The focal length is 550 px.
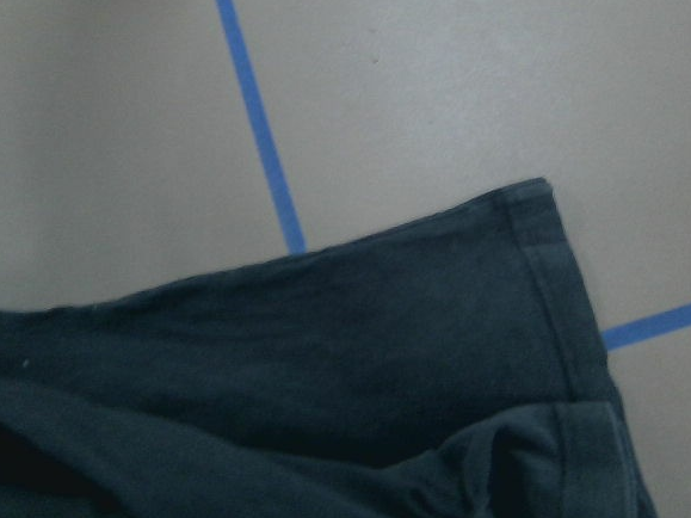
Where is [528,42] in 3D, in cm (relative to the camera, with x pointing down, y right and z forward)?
(-12.2, 10.3, 30.7)

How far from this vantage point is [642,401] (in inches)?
9.78

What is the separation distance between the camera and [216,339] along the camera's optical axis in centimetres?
27.6

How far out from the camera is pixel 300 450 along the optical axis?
25.5 cm

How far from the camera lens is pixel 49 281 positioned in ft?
0.977

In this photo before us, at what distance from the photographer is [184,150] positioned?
31.1cm

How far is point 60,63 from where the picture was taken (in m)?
0.337

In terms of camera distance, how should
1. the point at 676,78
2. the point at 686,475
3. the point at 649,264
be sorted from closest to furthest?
1. the point at 686,475
2. the point at 649,264
3. the point at 676,78

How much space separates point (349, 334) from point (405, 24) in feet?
0.602

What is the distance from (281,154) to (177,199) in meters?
0.062

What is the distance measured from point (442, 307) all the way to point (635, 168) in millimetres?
124

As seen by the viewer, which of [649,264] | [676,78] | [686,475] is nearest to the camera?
[686,475]

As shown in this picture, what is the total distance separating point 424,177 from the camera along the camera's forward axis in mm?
291

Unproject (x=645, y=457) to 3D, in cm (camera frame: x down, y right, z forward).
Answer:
(8.8, 13.3, 24.2)

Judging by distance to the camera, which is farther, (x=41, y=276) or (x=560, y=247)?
(x=41, y=276)

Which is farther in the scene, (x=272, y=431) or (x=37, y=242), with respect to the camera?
(x=37, y=242)

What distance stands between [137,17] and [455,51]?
0.195 m

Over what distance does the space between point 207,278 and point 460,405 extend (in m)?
0.140

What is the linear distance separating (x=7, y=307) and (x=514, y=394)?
26.2 centimetres

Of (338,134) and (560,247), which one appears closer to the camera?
(560,247)

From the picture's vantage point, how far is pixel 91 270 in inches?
11.69

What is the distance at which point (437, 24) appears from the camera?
316 mm

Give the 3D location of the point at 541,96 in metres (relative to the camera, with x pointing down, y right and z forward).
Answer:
(-0.089, 0.107, 0.297)
